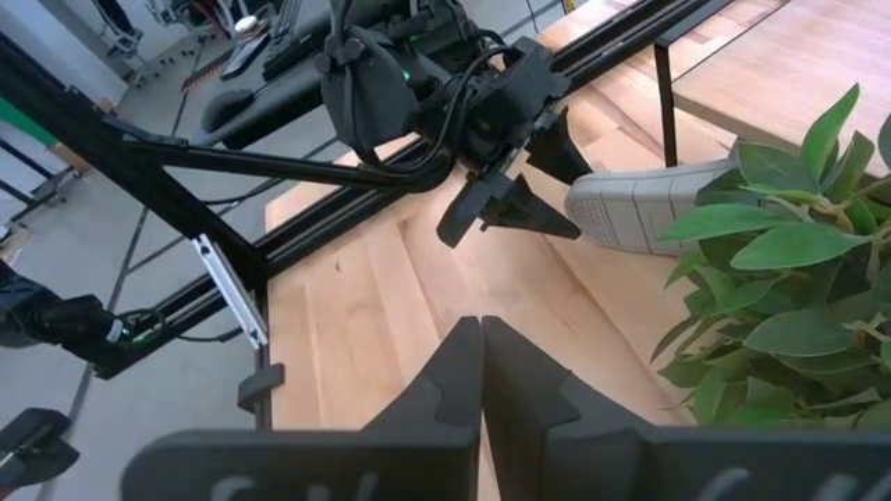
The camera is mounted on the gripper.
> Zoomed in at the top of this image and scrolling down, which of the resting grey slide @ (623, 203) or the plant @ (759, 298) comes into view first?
the resting grey slide
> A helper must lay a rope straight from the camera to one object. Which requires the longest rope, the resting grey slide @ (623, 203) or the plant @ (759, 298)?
the resting grey slide
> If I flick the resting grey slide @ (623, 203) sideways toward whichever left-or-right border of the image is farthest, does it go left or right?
left
